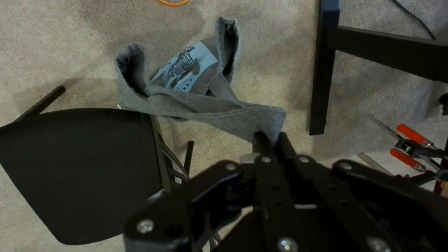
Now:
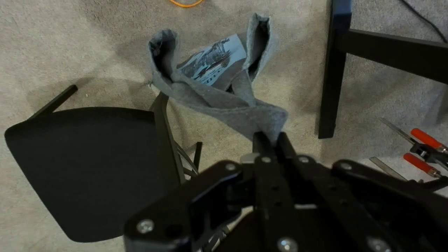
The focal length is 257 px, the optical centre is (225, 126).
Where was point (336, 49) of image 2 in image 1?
[325, 46]
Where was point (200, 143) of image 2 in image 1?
[191, 142]
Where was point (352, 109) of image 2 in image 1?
[342, 105]
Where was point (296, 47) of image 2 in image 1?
[286, 44]
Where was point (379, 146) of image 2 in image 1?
[370, 141]
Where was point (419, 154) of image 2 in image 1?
[404, 149]
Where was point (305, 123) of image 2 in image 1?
[296, 119]
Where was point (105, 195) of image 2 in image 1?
[95, 197]
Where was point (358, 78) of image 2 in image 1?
[348, 75]
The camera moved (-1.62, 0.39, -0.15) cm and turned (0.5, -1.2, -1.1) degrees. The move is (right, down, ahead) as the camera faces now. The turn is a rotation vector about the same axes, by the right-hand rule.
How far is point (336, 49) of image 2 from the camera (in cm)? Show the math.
Match in image 1: (325, 46)
Lens distortion: small
Without the rotation = (325, 46) rotated by (-0.5, 1.2, 1.1) degrees = (332, 50)
Disparity in x = 332 − 336 = -4 px, too small to triangulate
Estimated depth ≈ 110.6 cm
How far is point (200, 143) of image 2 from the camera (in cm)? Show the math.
Match in image 1: (191, 142)
Lens distortion: small
Without the rotation = (191, 142) rotated by (-0.5, 1.2, 1.1) degrees = (196, 144)
Disparity in x = 196 − 200 = -4 px, too small to triangulate
Estimated depth ≈ 130.3 cm
